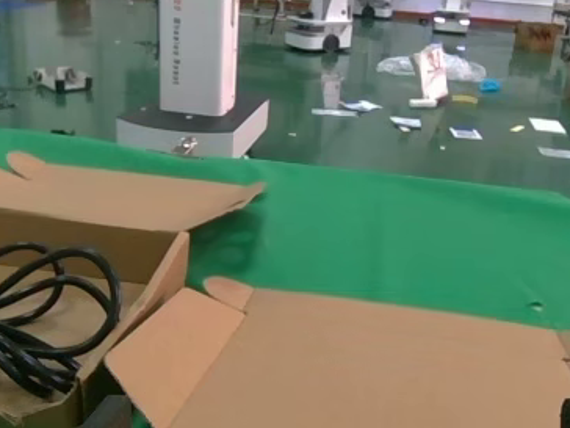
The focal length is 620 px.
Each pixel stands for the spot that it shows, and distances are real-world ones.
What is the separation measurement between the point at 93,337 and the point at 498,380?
26.9cm

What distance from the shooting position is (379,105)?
4.075m

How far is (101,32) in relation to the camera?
5768mm

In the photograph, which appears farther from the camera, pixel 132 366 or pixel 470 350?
pixel 470 350

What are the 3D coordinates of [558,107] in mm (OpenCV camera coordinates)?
(1954, -761, 4280)

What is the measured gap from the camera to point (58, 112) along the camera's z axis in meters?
3.583

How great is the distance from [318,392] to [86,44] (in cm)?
543.1

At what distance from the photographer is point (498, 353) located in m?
0.442

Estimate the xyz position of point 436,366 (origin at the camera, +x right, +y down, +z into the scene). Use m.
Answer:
(0.101, 0.101, 0.419)

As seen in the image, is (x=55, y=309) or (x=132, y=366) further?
(x=55, y=309)

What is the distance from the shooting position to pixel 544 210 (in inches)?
27.82

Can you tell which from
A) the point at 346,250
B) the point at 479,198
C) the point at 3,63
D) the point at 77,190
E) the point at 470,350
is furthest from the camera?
the point at 3,63

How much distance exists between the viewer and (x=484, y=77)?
15.456 ft

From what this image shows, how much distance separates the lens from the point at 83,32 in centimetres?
572.3

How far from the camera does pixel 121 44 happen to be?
534.9 centimetres

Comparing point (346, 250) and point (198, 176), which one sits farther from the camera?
point (198, 176)

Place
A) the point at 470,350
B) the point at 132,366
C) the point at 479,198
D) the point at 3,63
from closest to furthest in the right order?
the point at 132,366 → the point at 470,350 → the point at 479,198 → the point at 3,63

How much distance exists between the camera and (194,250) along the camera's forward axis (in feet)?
1.899

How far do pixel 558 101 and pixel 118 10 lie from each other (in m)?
4.889

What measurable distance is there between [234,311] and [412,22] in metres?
6.555

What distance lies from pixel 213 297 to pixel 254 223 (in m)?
0.160

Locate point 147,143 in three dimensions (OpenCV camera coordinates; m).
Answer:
(-0.558, -0.291, 2.504)
